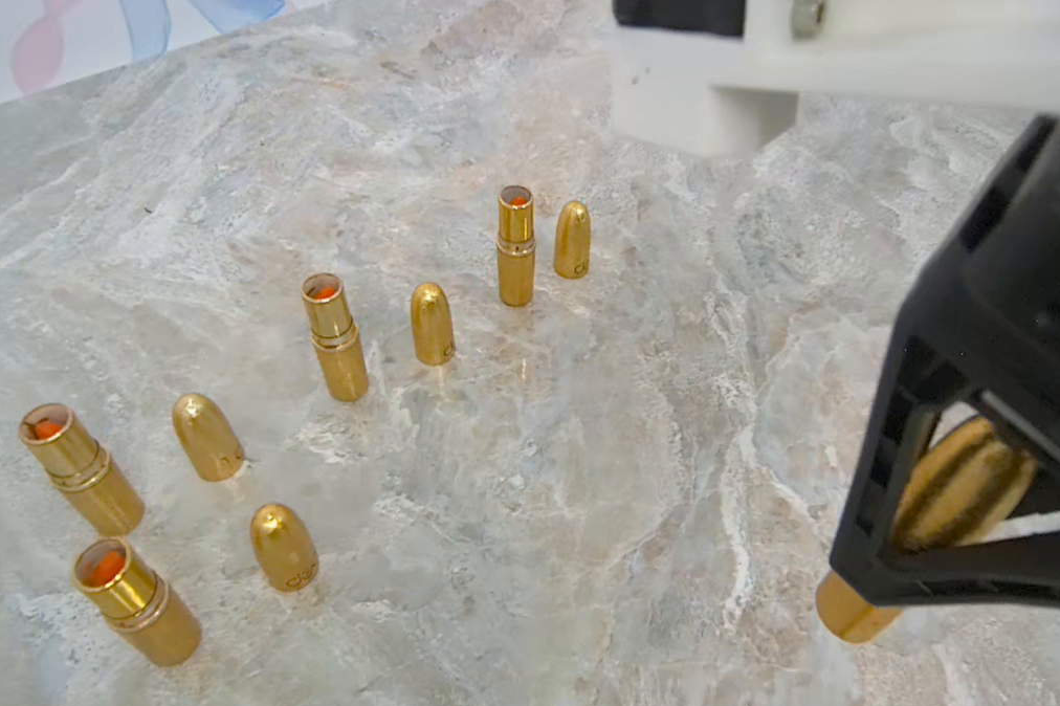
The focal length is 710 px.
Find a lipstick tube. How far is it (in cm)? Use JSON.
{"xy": [145, 611], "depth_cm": 22.3}
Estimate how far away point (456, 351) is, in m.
0.349
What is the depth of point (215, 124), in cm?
44.6
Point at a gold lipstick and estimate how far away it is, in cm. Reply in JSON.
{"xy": [82, 467], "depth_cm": 25.1}
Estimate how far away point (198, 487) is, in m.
0.295
